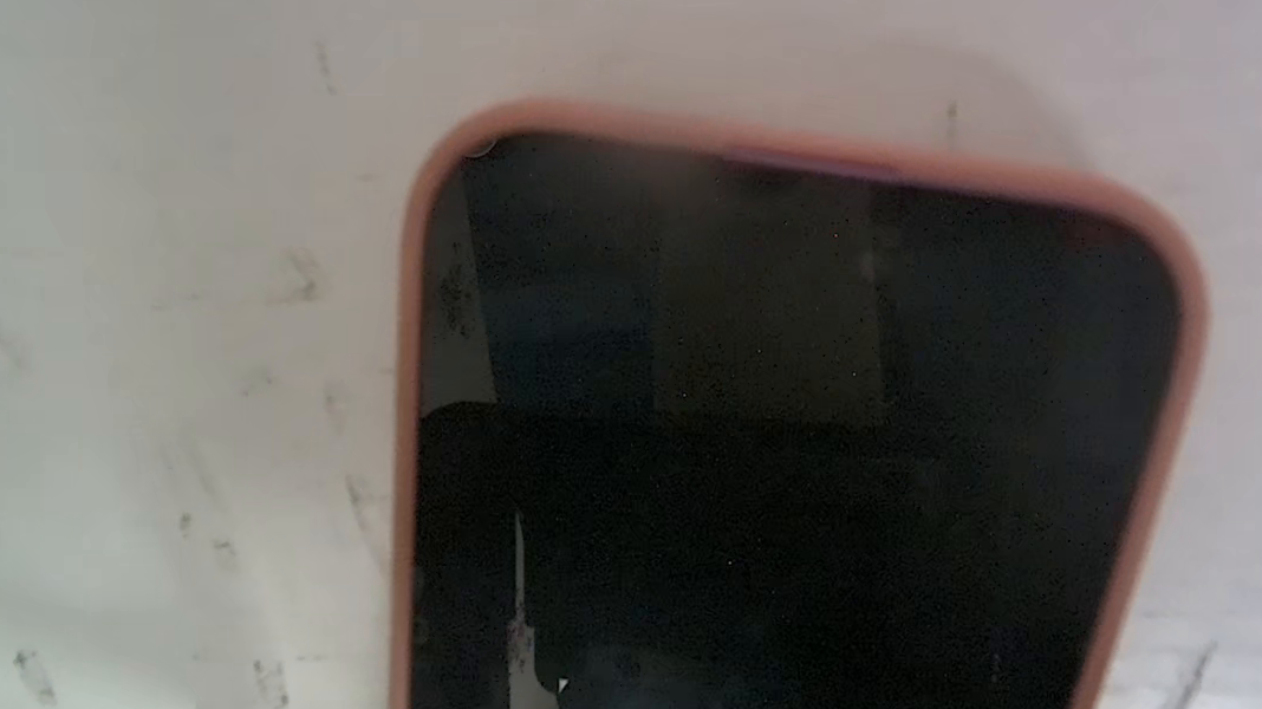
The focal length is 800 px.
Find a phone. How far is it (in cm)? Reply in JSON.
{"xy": [794, 385], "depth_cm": 7.6}
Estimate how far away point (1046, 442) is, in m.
0.074
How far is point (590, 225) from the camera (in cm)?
7.3
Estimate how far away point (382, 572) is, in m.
0.099
